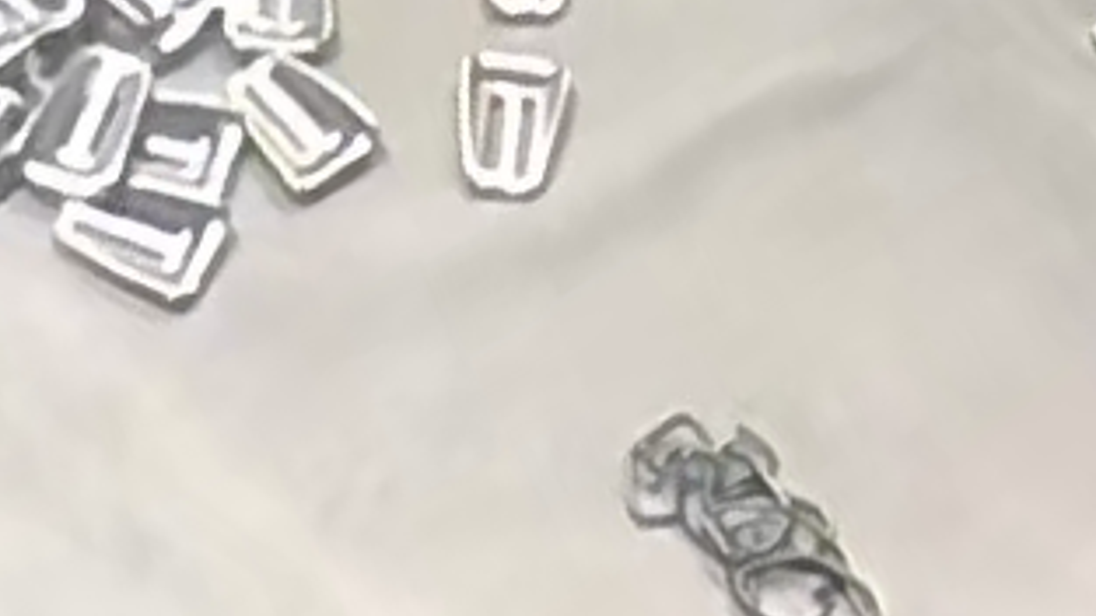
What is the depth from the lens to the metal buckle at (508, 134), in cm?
52.7
